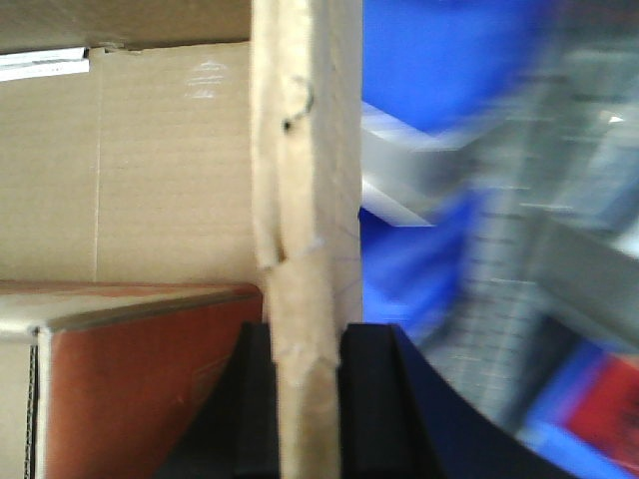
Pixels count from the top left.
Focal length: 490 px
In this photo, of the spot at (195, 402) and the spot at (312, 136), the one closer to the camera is the spot at (312, 136).
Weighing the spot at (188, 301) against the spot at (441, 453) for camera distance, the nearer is the spot at (441, 453).
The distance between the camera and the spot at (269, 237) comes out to 7.7 centimetres.
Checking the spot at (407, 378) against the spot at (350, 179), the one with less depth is the spot at (407, 378).
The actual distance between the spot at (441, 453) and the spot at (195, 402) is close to 16.6 centimetres.
